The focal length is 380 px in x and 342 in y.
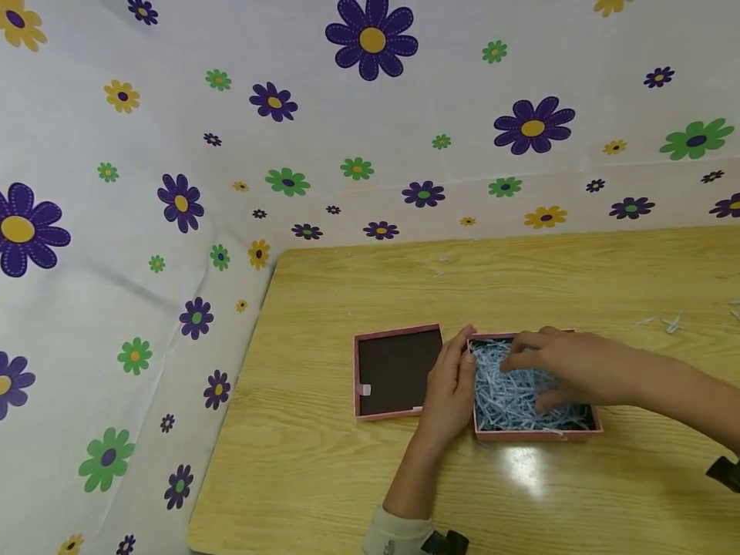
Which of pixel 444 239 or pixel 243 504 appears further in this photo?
pixel 444 239

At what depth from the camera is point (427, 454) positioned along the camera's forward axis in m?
0.448

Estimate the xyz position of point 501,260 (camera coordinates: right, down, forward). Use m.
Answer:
(0.244, -0.036, 0.692)

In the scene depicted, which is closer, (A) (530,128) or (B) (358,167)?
(A) (530,128)

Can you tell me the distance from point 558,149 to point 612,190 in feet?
0.467

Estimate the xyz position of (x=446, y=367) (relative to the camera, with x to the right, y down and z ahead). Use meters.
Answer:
(0.100, 0.130, 0.489)

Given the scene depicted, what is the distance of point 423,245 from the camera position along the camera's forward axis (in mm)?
750

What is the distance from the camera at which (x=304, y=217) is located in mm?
748

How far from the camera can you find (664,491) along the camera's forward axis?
1.478 feet

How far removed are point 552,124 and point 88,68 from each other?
576mm

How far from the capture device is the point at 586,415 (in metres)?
0.467

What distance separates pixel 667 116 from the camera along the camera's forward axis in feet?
1.455

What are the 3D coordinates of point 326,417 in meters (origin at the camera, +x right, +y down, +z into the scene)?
(-0.070, 0.252, 0.620)

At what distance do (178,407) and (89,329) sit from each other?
19.0 cm

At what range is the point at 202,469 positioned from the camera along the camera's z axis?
0.616 meters

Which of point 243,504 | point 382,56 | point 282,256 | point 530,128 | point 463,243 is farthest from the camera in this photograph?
point 282,256

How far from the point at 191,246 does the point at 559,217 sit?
0.612m

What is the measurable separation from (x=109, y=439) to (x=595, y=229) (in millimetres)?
788

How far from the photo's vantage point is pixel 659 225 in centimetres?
61.1

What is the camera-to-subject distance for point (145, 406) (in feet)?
1.712

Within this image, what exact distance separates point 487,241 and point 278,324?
0.441 metres

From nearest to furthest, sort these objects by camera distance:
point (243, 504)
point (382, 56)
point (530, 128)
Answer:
point (382, 56), point (530, 128), point (243, 504)

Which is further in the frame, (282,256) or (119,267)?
(282,256)
